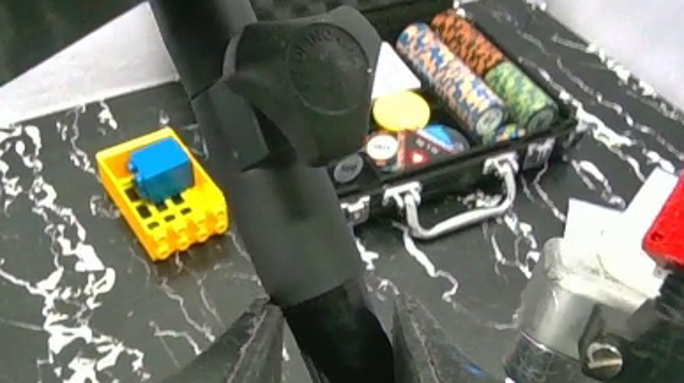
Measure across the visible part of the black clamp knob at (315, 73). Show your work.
Real span ≈ 2.5 cm
Opposite edges: (268, 119), (368, 22)
Apparent span = √((368 - 268)² + (119 - 22)²) = 139 px
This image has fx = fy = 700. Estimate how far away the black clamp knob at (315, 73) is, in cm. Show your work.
Depth = focal length · real span / apparent span = 700 · 2.5 / 139 = 12.6 cm
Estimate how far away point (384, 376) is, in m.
0.143
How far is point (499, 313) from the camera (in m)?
0.510
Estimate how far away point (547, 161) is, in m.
0.628
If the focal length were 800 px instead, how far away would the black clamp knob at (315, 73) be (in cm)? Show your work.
Depth = focal length · real span / apparent span = 800 · 2.5 / 139 = 14.4 cm
